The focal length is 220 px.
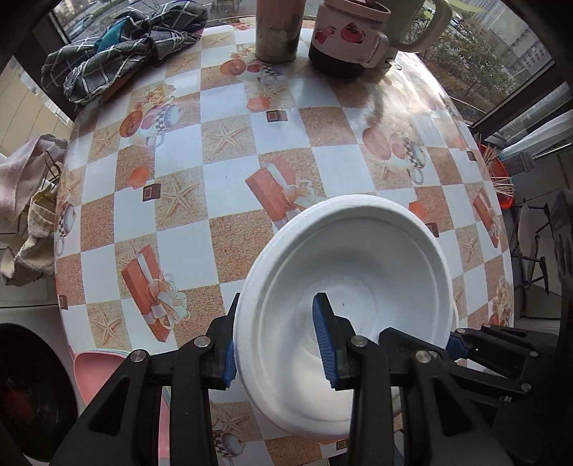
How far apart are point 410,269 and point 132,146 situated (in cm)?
31.4

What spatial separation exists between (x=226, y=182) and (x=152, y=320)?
0.524 ft

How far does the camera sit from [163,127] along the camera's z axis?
0.217 m

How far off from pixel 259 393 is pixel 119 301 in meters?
0.193

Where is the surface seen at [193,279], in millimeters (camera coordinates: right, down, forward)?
(-83, 33, 195)

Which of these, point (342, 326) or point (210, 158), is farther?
point (210, 158)

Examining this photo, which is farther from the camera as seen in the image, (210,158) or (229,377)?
(210,158)

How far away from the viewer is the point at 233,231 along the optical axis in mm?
205

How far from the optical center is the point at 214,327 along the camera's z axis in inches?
3.37

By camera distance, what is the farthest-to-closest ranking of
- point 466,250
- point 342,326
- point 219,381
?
1. point 466,250
2. point 342,326
3. point 219,381

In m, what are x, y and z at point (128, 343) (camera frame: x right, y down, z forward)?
(-0.165, 0.106, 0.177)

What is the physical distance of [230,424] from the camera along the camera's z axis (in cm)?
17.3

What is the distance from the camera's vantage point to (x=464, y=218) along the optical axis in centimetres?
23.3

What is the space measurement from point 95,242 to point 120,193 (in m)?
0.065

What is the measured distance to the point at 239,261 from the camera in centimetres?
20.1

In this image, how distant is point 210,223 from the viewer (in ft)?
0.669

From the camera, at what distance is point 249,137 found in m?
0.222

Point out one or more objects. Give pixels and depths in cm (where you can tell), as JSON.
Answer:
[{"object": "table", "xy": [233, 186], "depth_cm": 21.2}, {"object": "checked cloth", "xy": [121, 47]}, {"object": "pink plate", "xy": [96, 373]}, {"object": "pink mug", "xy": [354, 36]}, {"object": "metal cylinder", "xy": [279, 28]}]
